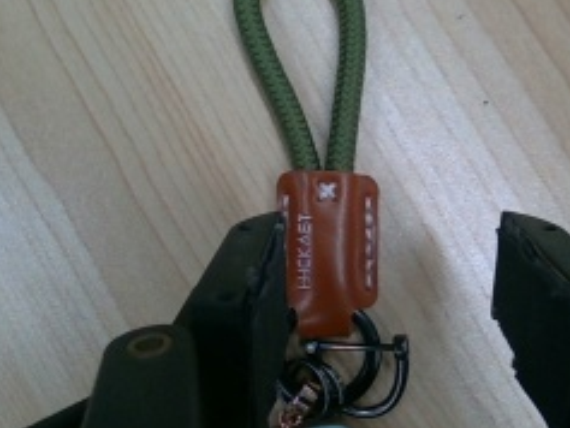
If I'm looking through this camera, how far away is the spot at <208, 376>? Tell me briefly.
From where the picture was taken, the spot at <208, 376> is about 7.5 centimetres away.

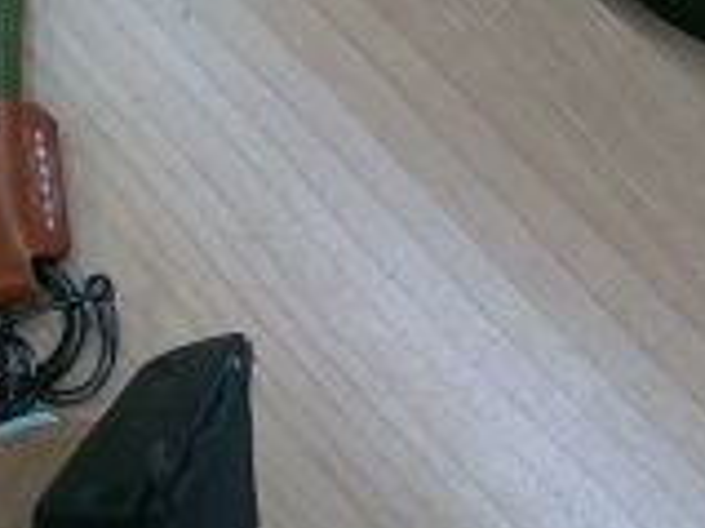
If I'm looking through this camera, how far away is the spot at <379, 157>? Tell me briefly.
From where the picture was taken, the spot at <379, 157> is about 20.6 centimetres away.

